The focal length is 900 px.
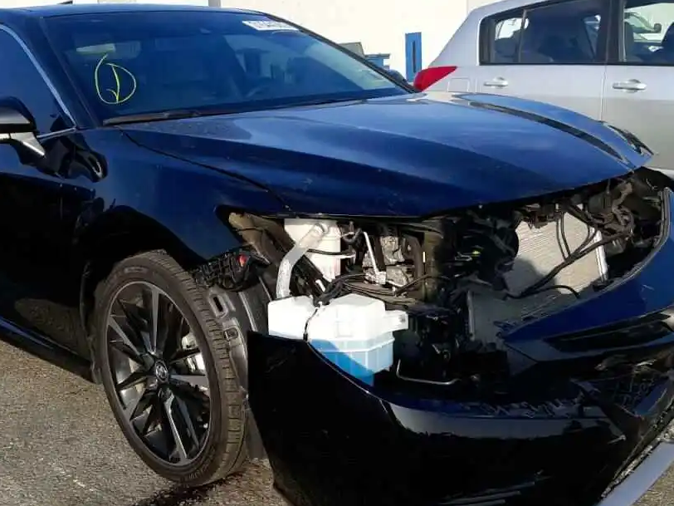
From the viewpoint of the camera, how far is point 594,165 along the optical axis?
2.68 m

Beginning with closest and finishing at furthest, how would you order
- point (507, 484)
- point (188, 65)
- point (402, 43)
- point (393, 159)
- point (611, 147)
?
1. point (507, 484)
2. point (393, 159)
3. point (611, 147)
4. point (188, 65)
5. point (402, 43)

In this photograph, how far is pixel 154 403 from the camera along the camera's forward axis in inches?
115

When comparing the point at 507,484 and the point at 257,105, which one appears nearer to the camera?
the point at 507,484

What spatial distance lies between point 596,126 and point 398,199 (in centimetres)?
125

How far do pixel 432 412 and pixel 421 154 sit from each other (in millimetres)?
794

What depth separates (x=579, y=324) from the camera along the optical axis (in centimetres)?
228

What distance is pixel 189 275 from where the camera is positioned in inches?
104

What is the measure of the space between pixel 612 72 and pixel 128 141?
4238mm

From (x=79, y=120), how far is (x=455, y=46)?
4.51 metres

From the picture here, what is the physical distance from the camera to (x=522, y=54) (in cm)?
668

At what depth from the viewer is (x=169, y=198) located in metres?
2.65

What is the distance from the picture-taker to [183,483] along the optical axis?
9.27ft

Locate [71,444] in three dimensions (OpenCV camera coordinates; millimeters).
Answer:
(-981, 706, 3341)

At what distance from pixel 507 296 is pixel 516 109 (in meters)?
1.19

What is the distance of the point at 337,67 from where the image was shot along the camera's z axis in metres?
3.98

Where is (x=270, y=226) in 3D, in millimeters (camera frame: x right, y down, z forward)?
(-184, -73, 2482)

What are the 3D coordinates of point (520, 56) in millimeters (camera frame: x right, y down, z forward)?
(1358, -1455, 6686)

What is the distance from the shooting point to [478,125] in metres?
2.94

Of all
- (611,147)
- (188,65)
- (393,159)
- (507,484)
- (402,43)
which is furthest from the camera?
(402,43)

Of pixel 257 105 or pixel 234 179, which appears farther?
pixel 257 105

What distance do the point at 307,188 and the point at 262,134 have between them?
505 millimetres

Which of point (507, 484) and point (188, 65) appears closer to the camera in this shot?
point (507, 484)
